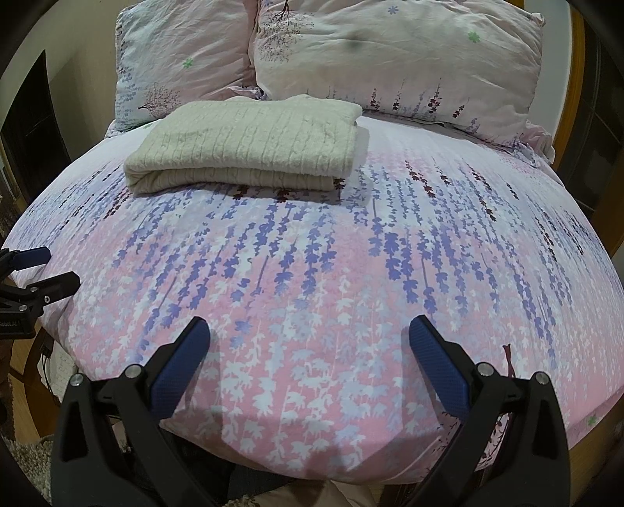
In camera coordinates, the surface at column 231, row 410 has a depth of 8.6 cm.
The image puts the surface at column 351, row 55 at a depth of 27.0 cm.
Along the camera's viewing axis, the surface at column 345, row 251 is 14.7 cm out.
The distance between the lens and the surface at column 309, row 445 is 7.6 cm.
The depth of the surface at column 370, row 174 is 21.2 cm.
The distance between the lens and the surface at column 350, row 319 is 11.7 cm.
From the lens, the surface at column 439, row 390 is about 7.0 cm away.
